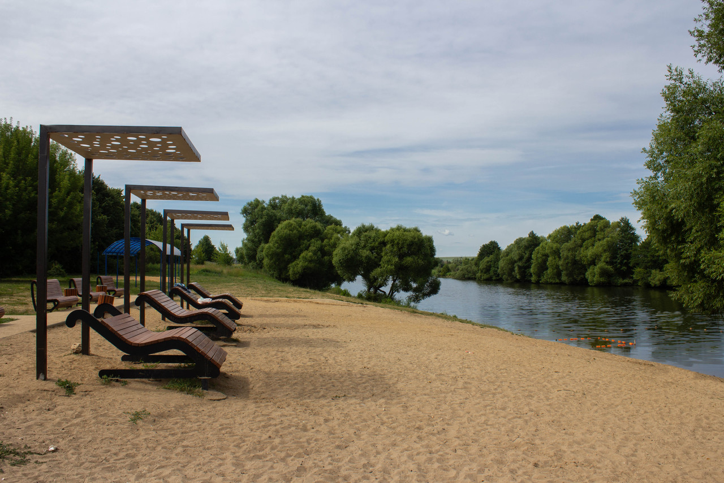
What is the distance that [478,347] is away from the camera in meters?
10.2

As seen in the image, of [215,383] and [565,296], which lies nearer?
[215,383]

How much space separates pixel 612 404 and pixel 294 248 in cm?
3993

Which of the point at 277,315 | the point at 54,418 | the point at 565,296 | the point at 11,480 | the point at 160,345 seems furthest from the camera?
the point at 565,296

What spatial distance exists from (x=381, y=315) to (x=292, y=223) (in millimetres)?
29364

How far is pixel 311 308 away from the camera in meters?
16.6

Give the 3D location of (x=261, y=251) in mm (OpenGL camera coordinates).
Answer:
(-11192, -1097, -52125)

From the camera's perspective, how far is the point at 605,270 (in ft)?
204

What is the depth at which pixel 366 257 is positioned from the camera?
38469 millimetres

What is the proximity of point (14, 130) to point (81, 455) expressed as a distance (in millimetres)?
27653

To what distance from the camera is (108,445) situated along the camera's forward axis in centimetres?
400

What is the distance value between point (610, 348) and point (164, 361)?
1632cm

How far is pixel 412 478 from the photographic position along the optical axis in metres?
3.86

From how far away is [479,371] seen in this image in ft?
24.9

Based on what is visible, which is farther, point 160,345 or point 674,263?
point 674,263

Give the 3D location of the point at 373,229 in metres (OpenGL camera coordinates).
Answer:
(0.95, 0.99, -40.34)

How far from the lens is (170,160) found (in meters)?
7.83

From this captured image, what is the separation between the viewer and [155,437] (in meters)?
4.25

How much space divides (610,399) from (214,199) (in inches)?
356

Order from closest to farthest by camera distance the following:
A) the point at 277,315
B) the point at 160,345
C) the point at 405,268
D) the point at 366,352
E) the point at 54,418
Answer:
the point at 54,418 → the point at 160,345 → the point at 366,352 → the point at 277,315 → the point at 405,268

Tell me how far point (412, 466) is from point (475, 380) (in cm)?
317

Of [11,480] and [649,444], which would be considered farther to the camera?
[649,444]

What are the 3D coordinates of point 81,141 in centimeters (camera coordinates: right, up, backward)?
(-381, 136, -639)
